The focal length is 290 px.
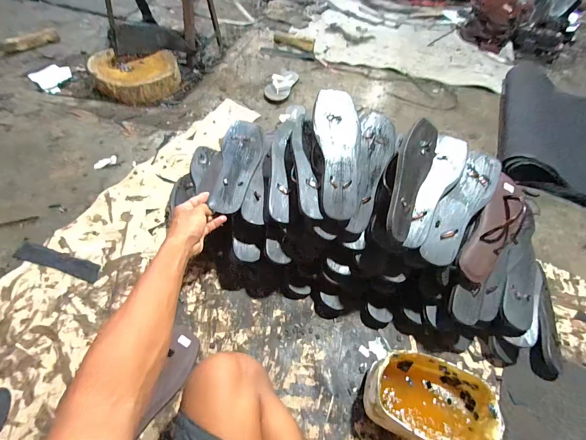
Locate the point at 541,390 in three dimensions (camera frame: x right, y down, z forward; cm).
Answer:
(49.3, 33.9, 58.0)

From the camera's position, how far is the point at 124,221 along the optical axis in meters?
0.780

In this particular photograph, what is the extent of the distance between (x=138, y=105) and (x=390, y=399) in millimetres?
1293

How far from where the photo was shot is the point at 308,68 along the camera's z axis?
1.367 metres

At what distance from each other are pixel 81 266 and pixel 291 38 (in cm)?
135.7

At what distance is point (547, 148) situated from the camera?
3.509 ft

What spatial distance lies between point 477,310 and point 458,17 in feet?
6.339

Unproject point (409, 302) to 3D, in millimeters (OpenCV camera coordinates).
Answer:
(254, 180, 634)

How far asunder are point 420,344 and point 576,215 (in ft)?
2.283

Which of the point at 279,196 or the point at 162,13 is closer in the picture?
the point at 279,196

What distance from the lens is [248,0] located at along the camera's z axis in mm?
1940

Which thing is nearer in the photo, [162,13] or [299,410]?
[299,410]

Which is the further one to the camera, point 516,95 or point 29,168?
point 516,95

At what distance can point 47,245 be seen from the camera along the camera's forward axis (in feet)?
2.342

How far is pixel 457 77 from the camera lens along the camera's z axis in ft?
4.542

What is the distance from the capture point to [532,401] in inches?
22.46

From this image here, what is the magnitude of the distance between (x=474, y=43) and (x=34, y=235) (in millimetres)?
2069

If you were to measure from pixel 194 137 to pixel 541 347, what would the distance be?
1.086 meters

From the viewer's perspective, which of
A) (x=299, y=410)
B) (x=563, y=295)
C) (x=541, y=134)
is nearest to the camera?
(x=299, y=410)

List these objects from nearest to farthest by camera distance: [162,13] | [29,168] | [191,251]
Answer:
1. [191,251]
2. [29,168]
3. [162,13]

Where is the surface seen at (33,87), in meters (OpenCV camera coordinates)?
(-1.052, -0.538, 1.185)

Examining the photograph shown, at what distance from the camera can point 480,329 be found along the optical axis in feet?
1.980

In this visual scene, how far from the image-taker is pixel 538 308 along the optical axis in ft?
2.039
